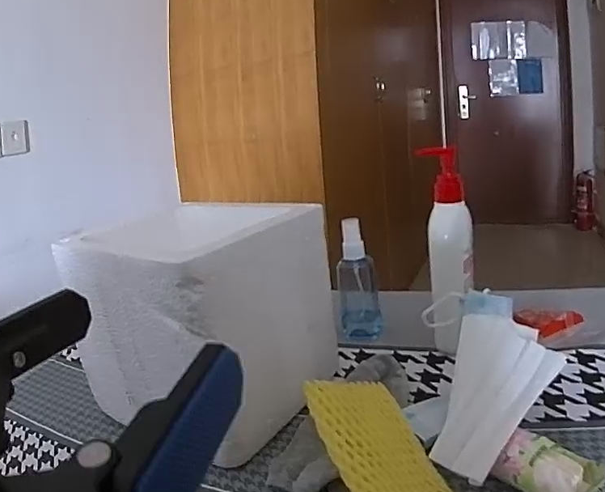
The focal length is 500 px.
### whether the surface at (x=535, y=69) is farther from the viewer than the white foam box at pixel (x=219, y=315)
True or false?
True

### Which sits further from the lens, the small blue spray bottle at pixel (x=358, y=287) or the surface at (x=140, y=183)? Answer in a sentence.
Of the surface at (x=140, y=183) and the small blue spray bottle at pixel (x=358, y=287), the one with the larger depth is the surface at (x=140, y=183).

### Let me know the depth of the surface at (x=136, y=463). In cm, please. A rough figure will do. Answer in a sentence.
Seen from the camera, the surface at (x=136, y=463) lies at a depth of 8 centimetres.

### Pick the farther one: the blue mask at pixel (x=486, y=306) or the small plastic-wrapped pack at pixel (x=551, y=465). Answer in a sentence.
Of the blue mask at pixel (x=486, y=306) and the small plastic-wrapped pack at pixel (x=551, y=465), the more remote from the camera is the blue mask.

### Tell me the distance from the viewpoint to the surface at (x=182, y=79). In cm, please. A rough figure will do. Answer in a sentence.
The distance from the camera to the surface at (x=182, y=79) is 169 centimetres.

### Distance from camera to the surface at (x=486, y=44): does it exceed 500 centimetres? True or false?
False

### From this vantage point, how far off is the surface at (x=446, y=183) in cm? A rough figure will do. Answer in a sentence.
The image puts the surface at (x=446, y=183) at a depth of 44 centimetres.

